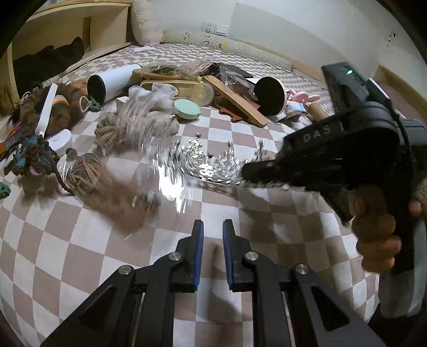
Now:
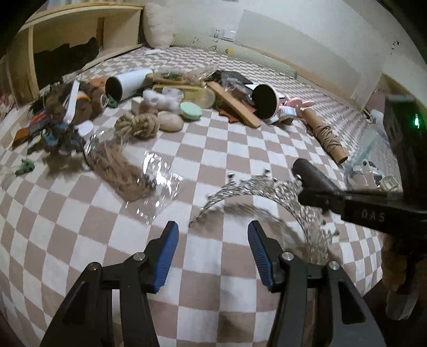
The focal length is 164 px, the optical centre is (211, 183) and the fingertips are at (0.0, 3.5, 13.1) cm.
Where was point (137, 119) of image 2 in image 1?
[123, 124]
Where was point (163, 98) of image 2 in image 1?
[153, 96]
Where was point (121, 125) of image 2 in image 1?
[102, 131]
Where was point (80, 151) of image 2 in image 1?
[52, 172]
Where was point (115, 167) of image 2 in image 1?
[101, 189]
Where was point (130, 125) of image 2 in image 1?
[114, 130]
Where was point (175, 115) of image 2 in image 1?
[169, 116]
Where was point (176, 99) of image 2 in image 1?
[168, 96]
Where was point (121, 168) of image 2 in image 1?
[108, 189]
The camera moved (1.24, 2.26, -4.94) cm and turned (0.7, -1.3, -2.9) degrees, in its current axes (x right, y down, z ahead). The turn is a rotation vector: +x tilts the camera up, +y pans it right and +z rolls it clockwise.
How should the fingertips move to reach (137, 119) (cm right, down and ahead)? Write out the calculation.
Same point in image 1: (123, 124)
Lens distortion: too large to triangulate
Depth by eye ~ 22.2 cm
Right of the camera ~ -11.5 cm
Down from the camera ~ -9.8 cm
From the fingertips = (right, down, depth) - fingertips = (-11.5, -9.8, 22.2) - (0.0, 3.5, 13.1) = (-11.5, -13.3, 9.1) cm
Between the fingers? no
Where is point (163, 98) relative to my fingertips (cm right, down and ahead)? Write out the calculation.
Same point in image 1: (153, 96)
Lens distortion: too large to triangulate
Depth by eye ~ 27.4 cm
Right of the camera ~ -9.2 cm
Down from the camera ~ -16.1 cm
From the fingertips = (right, down, depth) - fingertips = (-9.2, -16.1, 27.4) - (0.0, 3.5, 13.1) = (-9.2, -19.6, 14.3) cm
Between the fingers? no
